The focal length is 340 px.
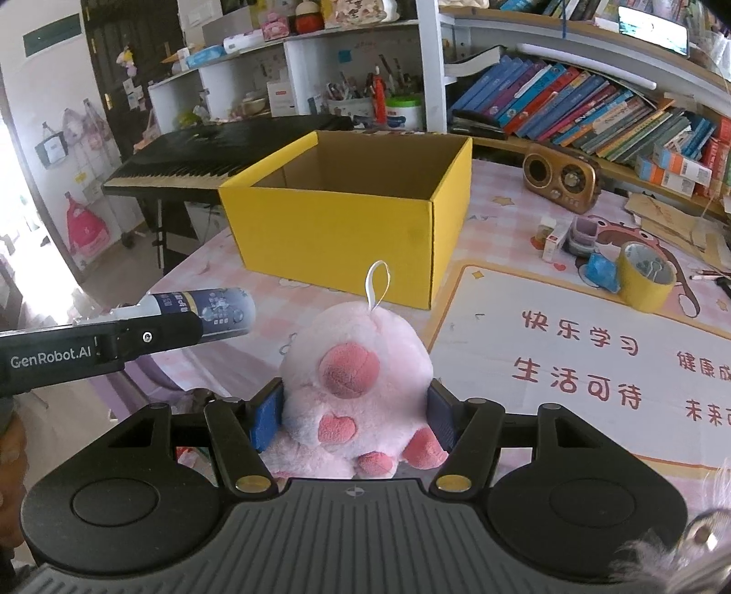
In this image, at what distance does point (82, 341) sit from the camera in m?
0.09

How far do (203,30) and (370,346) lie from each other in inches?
59.05

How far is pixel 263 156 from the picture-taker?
0.70 meters

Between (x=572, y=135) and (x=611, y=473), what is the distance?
77.4cm

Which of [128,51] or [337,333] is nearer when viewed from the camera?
[337,333]

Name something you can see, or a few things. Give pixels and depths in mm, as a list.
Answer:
- pink plush toy [357, 379]: 108 mm
- bookshelf [594, 110]: 488 mm

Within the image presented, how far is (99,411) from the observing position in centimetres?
114.6

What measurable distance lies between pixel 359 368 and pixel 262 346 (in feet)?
0.77

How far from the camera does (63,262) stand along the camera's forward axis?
1.83m

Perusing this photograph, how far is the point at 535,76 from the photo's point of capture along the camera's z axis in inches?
20.34

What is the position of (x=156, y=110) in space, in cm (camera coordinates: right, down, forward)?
(-83.5, -83.0, 111.5)

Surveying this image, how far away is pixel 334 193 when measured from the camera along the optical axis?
11.25 inches

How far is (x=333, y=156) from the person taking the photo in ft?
1.62

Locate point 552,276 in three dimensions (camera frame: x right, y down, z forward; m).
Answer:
(0.234, -0.033, 0.350)

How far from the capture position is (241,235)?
1.251 feet

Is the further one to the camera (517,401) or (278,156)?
(278,156)

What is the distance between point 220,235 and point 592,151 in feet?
2.51
